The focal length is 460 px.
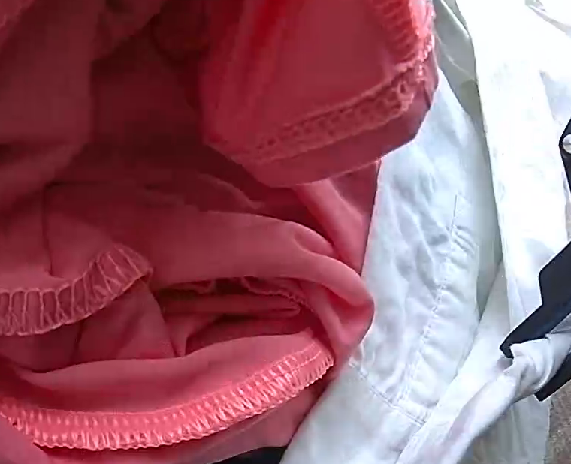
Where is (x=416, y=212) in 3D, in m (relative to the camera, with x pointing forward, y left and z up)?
(0.148, -0.043, 0.007)

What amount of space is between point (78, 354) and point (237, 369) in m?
0.030

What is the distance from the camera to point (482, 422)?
99 millimetres

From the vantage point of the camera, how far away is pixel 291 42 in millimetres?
72

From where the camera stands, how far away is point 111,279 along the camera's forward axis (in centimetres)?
7.2

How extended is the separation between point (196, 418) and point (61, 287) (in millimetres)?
34

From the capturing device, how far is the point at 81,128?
6.8cm

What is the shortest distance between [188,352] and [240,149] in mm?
40

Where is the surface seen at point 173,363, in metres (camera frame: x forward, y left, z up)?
(0.079, 0.021, -0.023)

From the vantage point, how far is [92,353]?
7.4 cm

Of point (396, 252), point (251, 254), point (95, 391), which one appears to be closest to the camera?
point (95, 391)

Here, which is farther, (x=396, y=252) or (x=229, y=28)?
(x=396, y=252)

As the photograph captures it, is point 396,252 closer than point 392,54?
No

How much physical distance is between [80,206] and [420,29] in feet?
0.219

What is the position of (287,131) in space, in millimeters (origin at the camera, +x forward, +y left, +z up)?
(81, 0, 18)

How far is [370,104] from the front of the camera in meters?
0.077

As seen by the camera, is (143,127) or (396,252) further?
(396,252)

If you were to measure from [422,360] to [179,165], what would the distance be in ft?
0.277

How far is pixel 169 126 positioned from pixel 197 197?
1.6 cm

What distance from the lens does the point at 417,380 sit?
0.119 m

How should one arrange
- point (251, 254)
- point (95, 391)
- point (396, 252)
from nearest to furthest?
point (95, 391) → point (251, 254) → point (396, 252)

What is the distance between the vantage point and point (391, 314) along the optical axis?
0.413 feet

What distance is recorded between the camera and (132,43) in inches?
3.22
